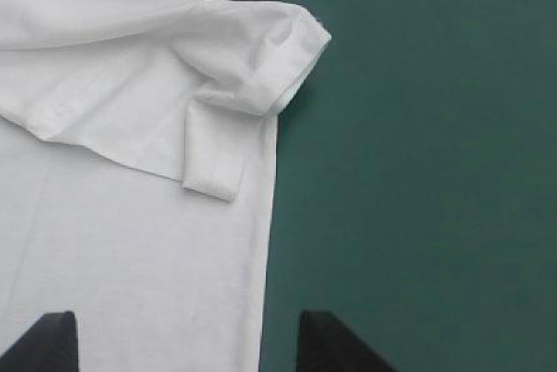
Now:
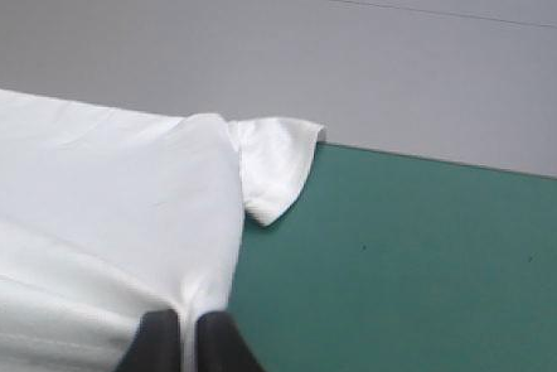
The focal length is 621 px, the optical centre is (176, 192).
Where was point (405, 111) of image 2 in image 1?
out of view
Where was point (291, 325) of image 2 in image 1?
[394, 45]
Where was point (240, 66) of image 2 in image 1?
out of view
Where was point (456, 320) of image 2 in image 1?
[556, 42]
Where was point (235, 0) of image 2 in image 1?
out of view
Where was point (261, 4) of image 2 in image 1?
out of view
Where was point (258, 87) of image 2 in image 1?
out of view
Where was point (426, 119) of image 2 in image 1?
out of view
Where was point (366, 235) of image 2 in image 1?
out of view
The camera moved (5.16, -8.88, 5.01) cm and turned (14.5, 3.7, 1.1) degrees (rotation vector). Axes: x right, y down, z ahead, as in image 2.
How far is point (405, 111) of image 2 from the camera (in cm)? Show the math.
In image 1: out of view, so can't triangulate
Depth: about 63.0 cm
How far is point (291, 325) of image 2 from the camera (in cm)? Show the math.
In image 1: (394, 45)
Lens distortion: small
With the camera's turn undone = (394, 45) rotated by (-14.5, -3.7, -1.1) degrees = (343, 203)
Disparity in y = 203 - 325 = -122 px
Pixels from centre = 203 - 192 = 11 px
Depth = (focal length * move down - pixels from centre * move ahead) / disparity = (621 * (-8.88) - 11 * 5.01) / (-122) = (-5514.48 - 55.11) / (-122) = -5569.59 / (-122) = 45.7 cm
